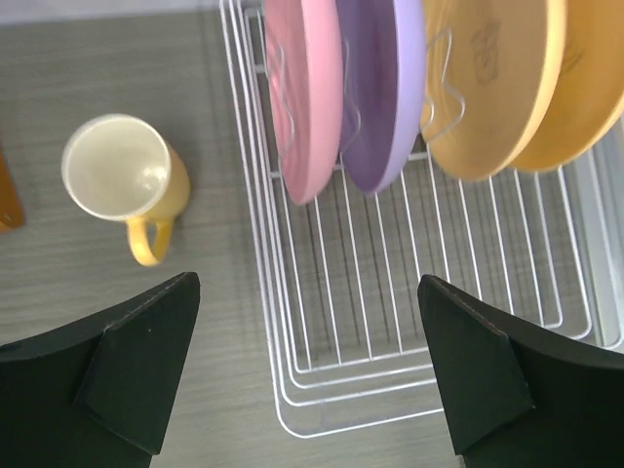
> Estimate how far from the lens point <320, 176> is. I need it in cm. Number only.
25.2
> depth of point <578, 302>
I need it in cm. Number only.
40.9
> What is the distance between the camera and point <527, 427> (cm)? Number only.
7.3
